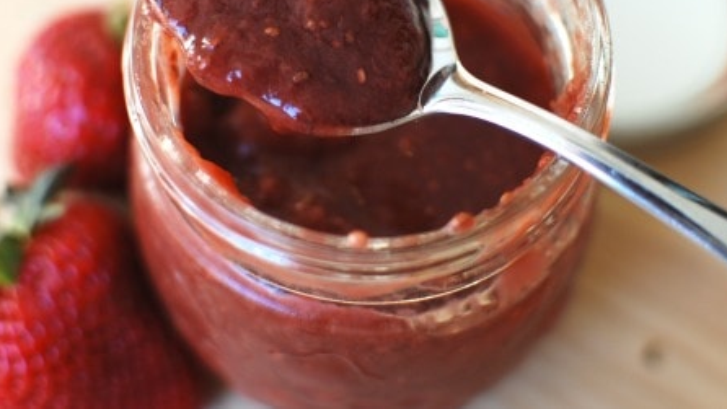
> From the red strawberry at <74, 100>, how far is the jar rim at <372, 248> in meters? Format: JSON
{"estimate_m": 0.085}
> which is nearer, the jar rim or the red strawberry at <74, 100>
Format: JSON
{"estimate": "jar rim"}
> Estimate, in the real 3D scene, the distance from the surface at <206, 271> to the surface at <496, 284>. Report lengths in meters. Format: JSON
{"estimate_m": 0.044}
